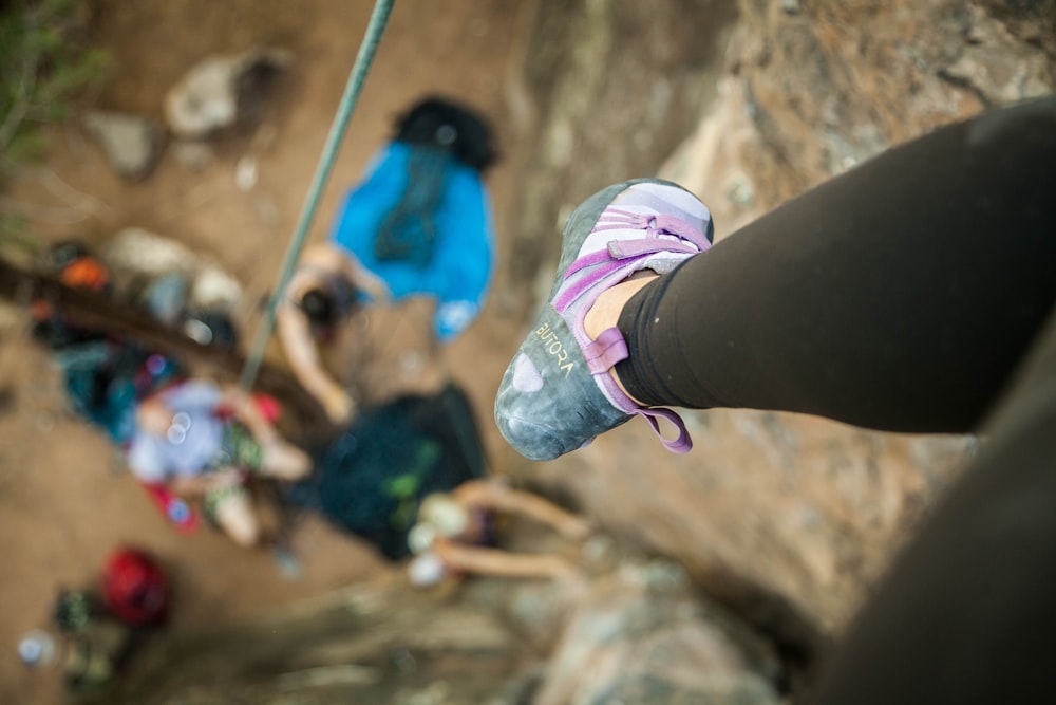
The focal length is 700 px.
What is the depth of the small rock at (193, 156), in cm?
391.6
